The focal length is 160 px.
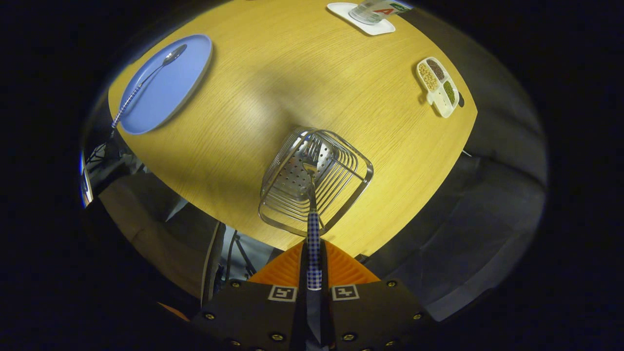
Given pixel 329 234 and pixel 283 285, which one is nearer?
pixel 283 285

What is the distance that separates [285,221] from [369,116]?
24.8cm

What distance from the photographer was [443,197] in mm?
525

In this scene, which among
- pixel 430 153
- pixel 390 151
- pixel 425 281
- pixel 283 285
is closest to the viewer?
pixel 283 285

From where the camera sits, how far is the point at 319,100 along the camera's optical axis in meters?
0.202

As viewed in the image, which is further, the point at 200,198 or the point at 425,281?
the point at 425,281

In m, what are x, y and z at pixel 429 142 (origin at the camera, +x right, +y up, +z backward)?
(0.251, 0.101, -0.277)

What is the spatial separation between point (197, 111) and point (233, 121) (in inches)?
2.63

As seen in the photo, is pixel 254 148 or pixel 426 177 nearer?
pixel 254 148

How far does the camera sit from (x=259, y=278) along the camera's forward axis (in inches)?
3.02

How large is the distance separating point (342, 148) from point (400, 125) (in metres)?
0.133

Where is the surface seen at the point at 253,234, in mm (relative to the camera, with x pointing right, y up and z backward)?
(-115, -111, -265)

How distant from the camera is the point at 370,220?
31.7 centimetres

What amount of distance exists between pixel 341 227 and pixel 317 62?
34.0 cm

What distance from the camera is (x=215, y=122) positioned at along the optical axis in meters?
0.179

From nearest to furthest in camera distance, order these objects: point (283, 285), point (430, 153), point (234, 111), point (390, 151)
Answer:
point (283, 285) < point (234, 111) < point (390, 151) < point (430, 153)

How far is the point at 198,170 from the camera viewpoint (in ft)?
0.651

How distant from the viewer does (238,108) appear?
18.0 centimetres

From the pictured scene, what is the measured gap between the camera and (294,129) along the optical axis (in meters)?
0.211

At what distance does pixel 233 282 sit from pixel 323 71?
11.22 inches

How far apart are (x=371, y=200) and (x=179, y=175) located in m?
0.351

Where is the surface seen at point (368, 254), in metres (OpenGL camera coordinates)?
(0.143, -0.225, -0.374)

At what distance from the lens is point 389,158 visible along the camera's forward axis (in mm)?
268
